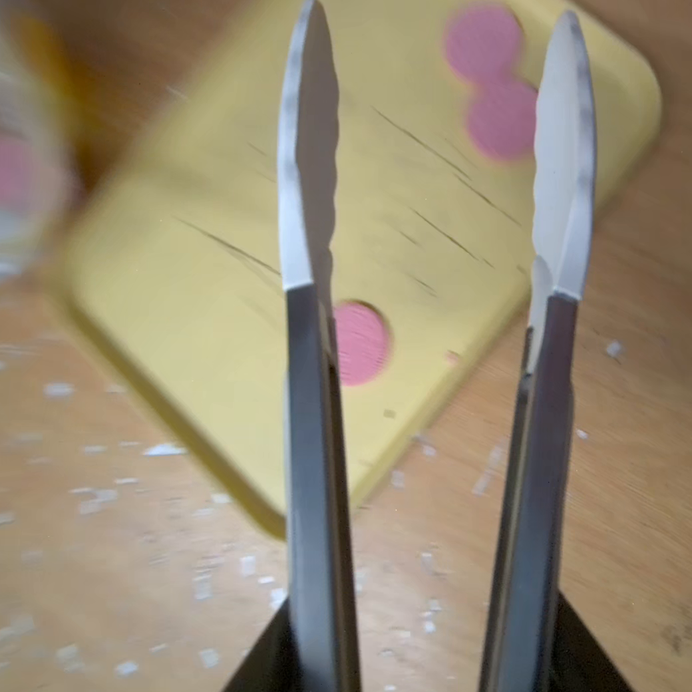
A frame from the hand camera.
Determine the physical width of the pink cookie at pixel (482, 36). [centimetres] 4.2 cm
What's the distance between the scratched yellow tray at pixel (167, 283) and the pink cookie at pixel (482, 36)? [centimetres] 21.8 cm
